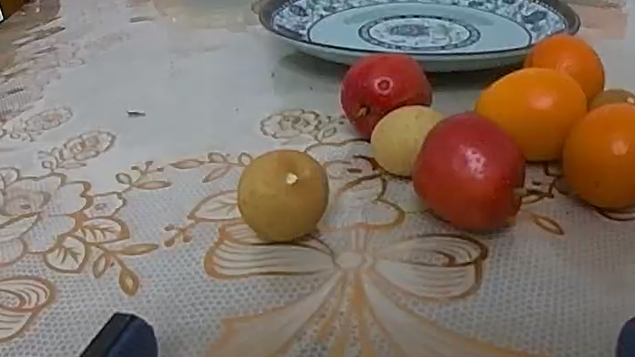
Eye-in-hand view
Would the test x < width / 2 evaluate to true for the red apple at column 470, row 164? no
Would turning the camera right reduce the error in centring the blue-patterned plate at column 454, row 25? yes
